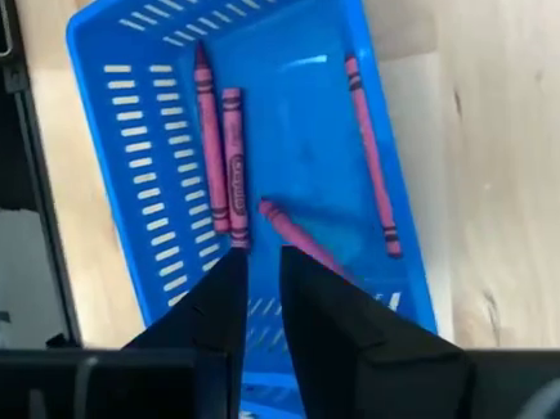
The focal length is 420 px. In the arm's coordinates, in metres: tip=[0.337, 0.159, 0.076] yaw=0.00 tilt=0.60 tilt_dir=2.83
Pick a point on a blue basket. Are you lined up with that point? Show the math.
Blue basket: at (272, 8)
Spot straight below the gripper: (357, 205)
Error right in the image ≈ -0.039 m
Error up in the image ≈ 0.081 m
Image right, in the arm's axes = (cos(yaw), sin(yaw)) = (cos(0.00), sin(0.00)) = (1.000, 0.000)
Image up, in the arm's axes = (-sin(yaw), cos(yaw)) = (0.000, 1.000)
Move = error right × image right + error up × image up = -0.039 × (1.000, 0.000) + 0.081 × (0.000, 1.000) = (-0.039, 0.081) m
New position = tip + move = (0.337, 0.159) + (-0.039, 0.081) = (0.298, 0.240) m
Length of the move = √((-0.039)² + 0.081²) = 0.090 m
Lined up (within 0.02 m)? 0.090 ≥ 0.02, so no
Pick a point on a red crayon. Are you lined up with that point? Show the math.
Red crayon: at (214, 163)
Spot straight below the gripper: (357, 205)
Error right in the image ≈ -0.066 m
Error up in the image ≈ 0.014 m
Image right, in the arm's axes = (cos(yaw), sin(yaw)) = (cos(0.00), sin(0.00)) = (1.000, 0.000)
Image up, in the arm's axes = (-sin(yaw), cos(yaw)) = (0.000, 1.000)
Move = error right × image right + error up × image up = -0.066 × (1.000, 0.000) + 0.014 × (0.000, 1.000) = (-0.066, 0.014) m
New position = tip + move = (0.337, 0.159) + (-0.066, 0.014) = (0.271, 0.173) m
Length of the move = √((-0.066)² + 0.014²) = 0.067 m
Lined up (within 0.02 m)? 0.067 ≥ 0.02, so no
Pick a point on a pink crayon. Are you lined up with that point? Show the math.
Pink crayon: at (232, 95)
Spot straight below the gripper: (357, 205)
Error right in the image ≈ -0.057 m
Error up in the image ≈ 0.046 m
Image right, in the arm's axes = (cos(yaw), sin(yaw)) = (cos(0.00), sin(0.00)) = (1.000, 0.000)
Image up, in the arm's axes = (-sin(yaw), cos(yaw)) = (0.000, 1.000)
Move = error right × image right + error up × image up = -0.057 × (1.000, 0.000) + 0.046 × (0.000, 1.000) = (-0.057, 0.046) m
New position = tip + move = (0.337, 0.159) + (-0.057, 0.046) = (0.280, 0.205) m
Length of the move = √((-0.057)² + 0.046²) = 0.073 m
Lined up (within 0.02 m)? 0.073 ≥ 0.02, so no
